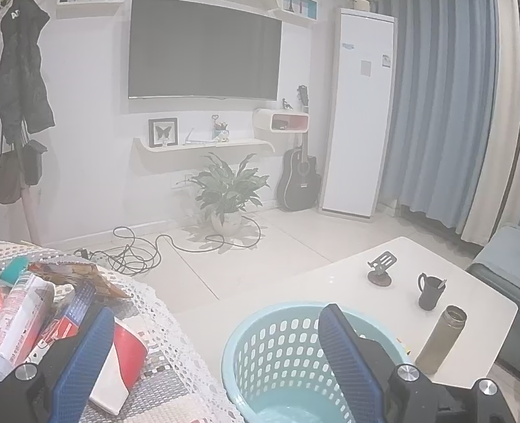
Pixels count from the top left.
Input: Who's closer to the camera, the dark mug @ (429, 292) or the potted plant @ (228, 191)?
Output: The dark mug.
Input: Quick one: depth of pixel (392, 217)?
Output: 2.72 m.
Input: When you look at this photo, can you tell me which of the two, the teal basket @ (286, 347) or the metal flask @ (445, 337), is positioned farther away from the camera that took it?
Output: The metal flask.
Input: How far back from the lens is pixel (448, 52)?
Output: 1.97 m.
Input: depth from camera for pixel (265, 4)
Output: 1.94 m.
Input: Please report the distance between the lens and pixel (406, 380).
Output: 0.07 m.
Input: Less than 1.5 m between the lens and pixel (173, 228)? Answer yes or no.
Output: No.
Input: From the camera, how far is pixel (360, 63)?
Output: 2.15 m.
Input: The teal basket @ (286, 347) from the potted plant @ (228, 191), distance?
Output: 1.41 m.
